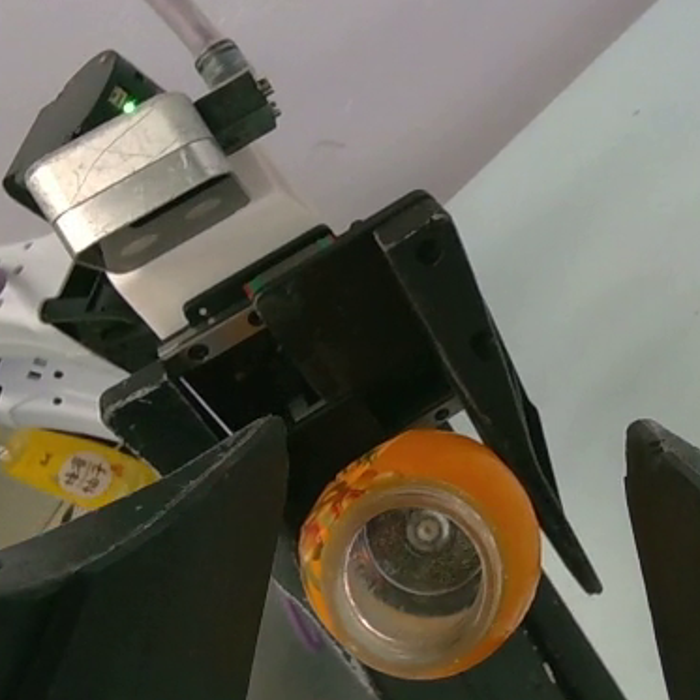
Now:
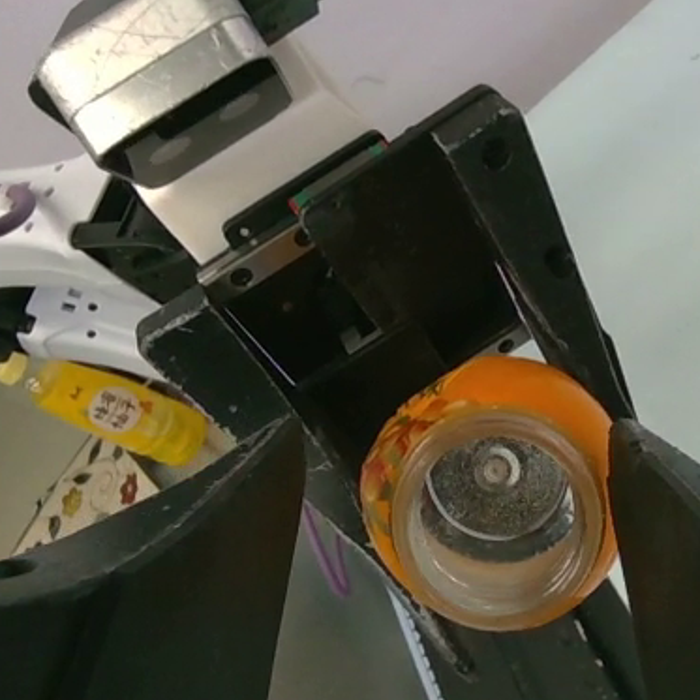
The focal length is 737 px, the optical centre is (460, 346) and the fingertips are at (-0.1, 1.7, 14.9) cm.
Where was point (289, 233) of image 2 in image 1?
[244, 314]
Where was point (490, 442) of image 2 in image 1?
[416, 509]
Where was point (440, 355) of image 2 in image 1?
[379, 423]
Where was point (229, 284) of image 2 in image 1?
[187, 358]
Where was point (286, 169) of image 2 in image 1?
[242, 257]
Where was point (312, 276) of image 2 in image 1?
[263, 351]
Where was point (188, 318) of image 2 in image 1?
[148, 390]
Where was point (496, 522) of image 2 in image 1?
[427, 578]
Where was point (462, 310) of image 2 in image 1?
[401, 381]
